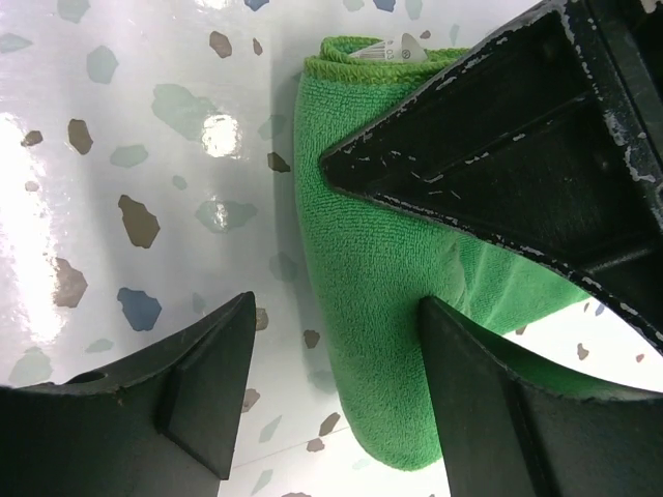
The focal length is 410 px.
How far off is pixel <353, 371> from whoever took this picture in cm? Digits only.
15.2
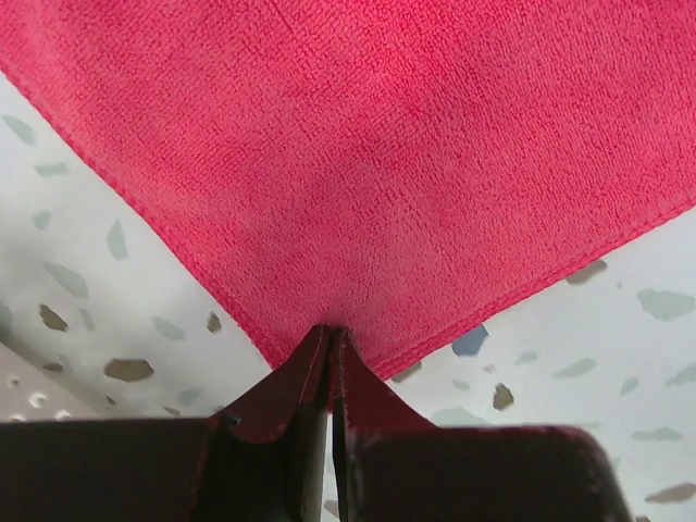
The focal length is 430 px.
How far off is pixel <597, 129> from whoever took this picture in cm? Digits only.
11.3
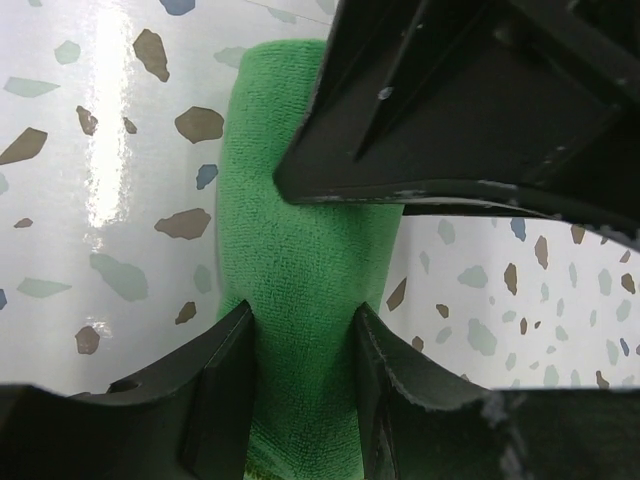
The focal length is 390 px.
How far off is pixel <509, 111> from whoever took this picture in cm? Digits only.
6.9
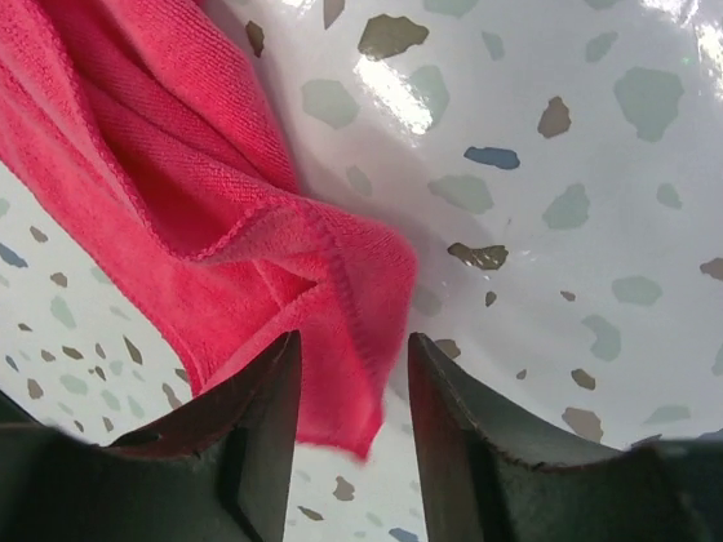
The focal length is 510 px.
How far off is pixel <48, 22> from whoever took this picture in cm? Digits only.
15.4
